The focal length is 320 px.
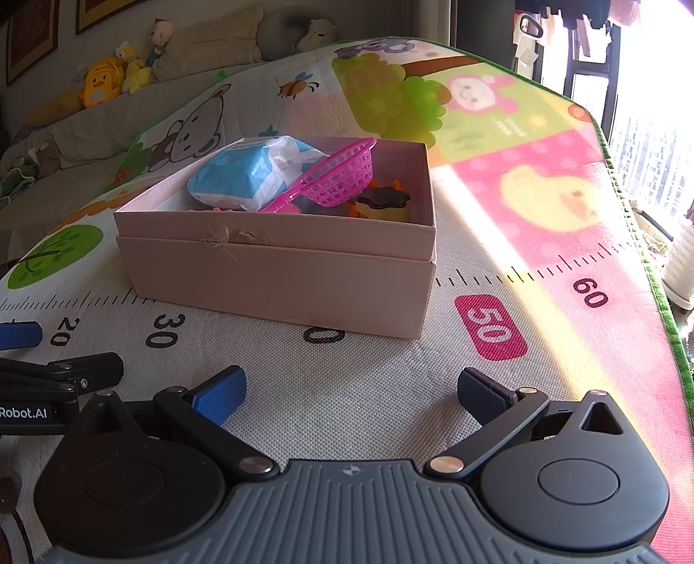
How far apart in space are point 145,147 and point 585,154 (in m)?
0.939

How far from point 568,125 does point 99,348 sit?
22.02 inches

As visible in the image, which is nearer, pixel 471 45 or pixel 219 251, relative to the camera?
pixel 219 251

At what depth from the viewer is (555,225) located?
0.861 feet

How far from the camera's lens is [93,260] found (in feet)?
0.819

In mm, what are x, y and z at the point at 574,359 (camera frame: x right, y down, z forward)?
(138, 40, 161)

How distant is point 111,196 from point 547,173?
0.619 meters

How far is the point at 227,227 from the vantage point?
0.511 ft

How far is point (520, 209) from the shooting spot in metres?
0.289

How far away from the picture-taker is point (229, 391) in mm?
115

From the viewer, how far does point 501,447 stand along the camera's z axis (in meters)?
0.062

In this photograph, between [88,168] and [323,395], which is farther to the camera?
[88,168]

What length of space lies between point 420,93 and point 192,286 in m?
0.422

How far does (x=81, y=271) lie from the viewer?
0.236 meters

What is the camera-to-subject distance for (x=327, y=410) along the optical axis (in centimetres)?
14.5

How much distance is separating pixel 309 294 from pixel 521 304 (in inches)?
5.71

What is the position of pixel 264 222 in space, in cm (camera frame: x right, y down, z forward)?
(-4.1, -3.4, 15.1)

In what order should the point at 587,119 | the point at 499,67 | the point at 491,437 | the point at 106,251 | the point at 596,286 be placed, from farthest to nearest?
the point at 499,67
the point at 587,119
the point at 106,251
the point at 596,286
the point at 491,437

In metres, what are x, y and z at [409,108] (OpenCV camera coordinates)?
(0.087, -0.270, 0.412)

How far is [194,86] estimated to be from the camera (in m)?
0.957

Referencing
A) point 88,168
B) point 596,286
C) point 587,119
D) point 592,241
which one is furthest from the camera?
point 88,168

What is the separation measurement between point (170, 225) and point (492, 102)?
446 millimetres

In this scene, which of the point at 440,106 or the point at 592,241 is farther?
the point at 440,106
